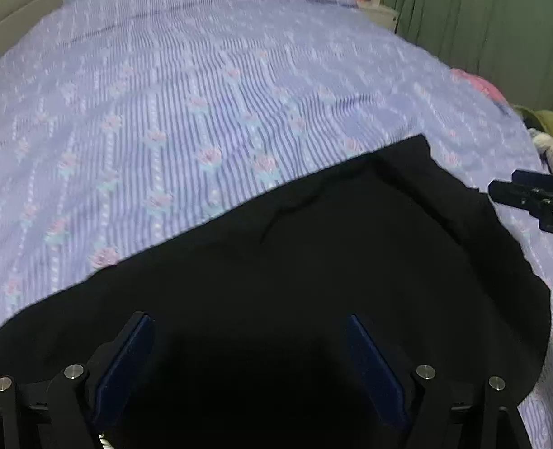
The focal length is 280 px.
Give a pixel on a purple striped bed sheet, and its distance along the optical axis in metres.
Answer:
(162, 115), 0.281 metres

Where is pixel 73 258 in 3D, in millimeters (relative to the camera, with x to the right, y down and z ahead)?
(-167, 26, 185)

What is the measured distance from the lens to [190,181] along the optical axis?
0.237 metres

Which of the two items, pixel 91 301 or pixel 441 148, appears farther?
pixel 441 148

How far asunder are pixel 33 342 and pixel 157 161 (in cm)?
19.6

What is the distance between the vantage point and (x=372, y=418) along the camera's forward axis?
136 millimetres

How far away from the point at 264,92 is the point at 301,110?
5.6cm

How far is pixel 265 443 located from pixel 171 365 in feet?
0.242

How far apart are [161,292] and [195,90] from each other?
10.09 inches

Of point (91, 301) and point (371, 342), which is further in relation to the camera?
point (91, 301)

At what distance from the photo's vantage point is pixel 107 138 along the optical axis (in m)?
0.258

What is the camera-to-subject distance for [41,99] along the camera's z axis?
1.063 feet

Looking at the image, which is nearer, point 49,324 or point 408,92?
point 49,324

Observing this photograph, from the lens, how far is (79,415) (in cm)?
4.4

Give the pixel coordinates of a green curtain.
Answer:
[479,2]

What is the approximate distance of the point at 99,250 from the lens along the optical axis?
193mm

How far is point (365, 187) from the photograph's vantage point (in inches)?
9.43

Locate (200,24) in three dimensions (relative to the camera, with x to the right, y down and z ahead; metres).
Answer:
(-0.160, -0.472, 0.508)

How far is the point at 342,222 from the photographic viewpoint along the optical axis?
0.217 metres
